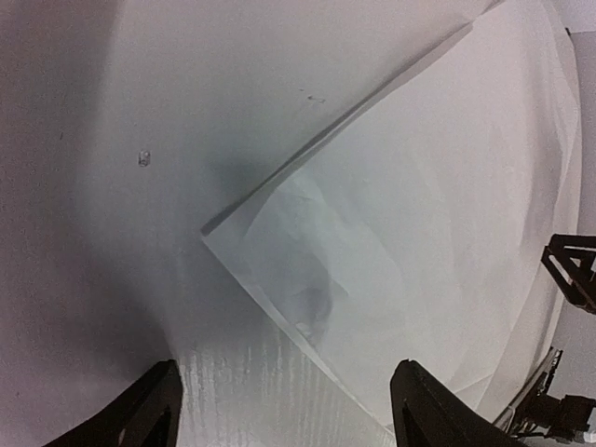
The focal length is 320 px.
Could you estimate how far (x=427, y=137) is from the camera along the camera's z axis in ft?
0.484

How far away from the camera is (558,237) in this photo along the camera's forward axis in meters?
0.221

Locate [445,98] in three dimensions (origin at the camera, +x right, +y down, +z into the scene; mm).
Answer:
(87, -67, 154)

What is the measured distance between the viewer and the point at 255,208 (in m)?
0.104

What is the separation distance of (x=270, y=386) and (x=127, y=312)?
65 millimetres

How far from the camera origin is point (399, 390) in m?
0.091

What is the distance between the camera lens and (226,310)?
10.3 centimetres

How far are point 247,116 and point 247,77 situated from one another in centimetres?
1.3

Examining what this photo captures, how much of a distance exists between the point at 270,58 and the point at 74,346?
0.115 metres

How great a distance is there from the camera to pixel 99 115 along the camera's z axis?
2.96 inches

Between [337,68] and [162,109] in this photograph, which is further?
[337,68]

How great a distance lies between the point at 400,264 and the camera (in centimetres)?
14.7

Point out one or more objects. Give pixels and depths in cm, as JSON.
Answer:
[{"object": "paper", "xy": [418, 214], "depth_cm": 14.9}]

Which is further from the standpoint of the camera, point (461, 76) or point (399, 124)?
point (461, 76)

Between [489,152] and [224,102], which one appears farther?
[489,152]

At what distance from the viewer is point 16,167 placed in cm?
6.4

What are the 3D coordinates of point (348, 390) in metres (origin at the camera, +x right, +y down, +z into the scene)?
(0.029, 0.086, 0.141)

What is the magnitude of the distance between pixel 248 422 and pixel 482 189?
194 millimetres
